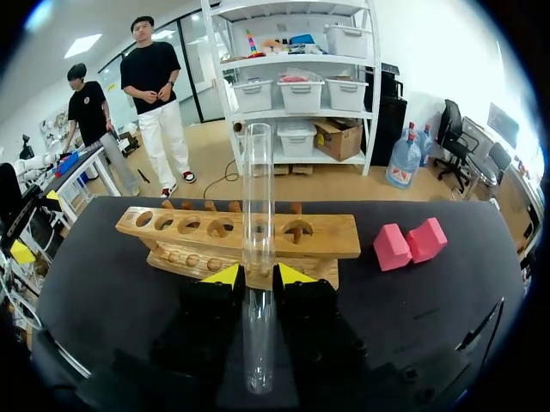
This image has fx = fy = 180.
Compute the depth of the surface at <406, 177> in camera coordinates.
[A] 2278 millimeters
[B] 1157 millimeters
[C] 588 millimeters
[D] 299 millimeters
[B]
Could you estimate how far the surface at <208, 91> is from the camera?
[A] 5072 millimeters
[B] 2762 millimeters
[B]
Find the depth of the surface at <313, 126>.
[A] 8805 millimeters
[B] 1361 millimeters
[C] 4725 millimeters
[D] 2536 millimeters
[B]
How far is the surface at <385, 257> from me, looking through this camera?
[A] 326 millimeters
[B] 161 millimeters
[B]
